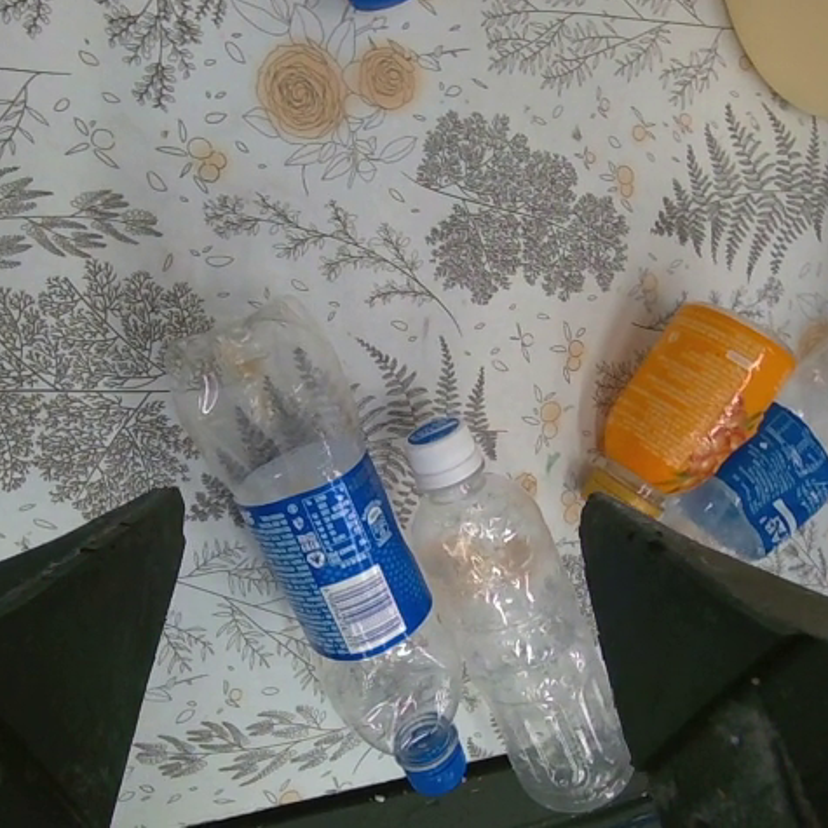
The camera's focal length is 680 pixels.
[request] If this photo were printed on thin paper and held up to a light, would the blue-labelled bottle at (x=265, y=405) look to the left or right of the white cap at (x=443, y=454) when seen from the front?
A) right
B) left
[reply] B) left
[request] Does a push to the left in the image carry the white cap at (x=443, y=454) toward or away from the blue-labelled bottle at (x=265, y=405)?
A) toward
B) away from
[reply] A) toward
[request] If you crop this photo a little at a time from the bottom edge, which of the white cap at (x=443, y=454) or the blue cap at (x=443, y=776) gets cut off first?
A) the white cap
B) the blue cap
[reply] B) the blue cap
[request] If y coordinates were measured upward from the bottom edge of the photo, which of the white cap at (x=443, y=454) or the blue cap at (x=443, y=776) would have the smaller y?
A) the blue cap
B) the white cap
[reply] A) the blue cap
